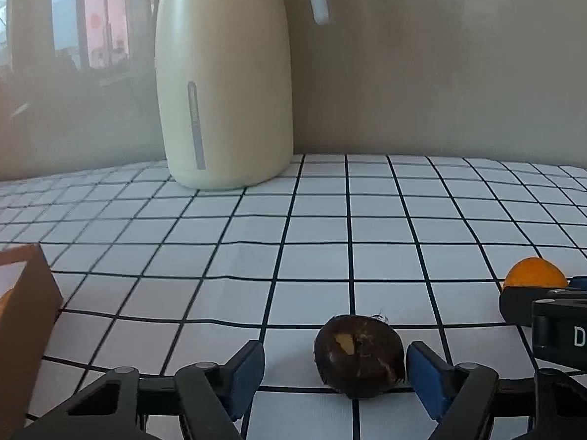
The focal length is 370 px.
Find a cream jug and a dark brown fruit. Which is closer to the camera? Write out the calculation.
Cream jug: at (225, 67), depth ≈ 26.8 cm
Dark brown fruit: at (359, 356), depth ≈ 14.5 cm
Depths: 14.5 < 26.8
Answer: dark brown fruit
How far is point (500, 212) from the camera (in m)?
0.30
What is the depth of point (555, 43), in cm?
33.6
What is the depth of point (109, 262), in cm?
23.7
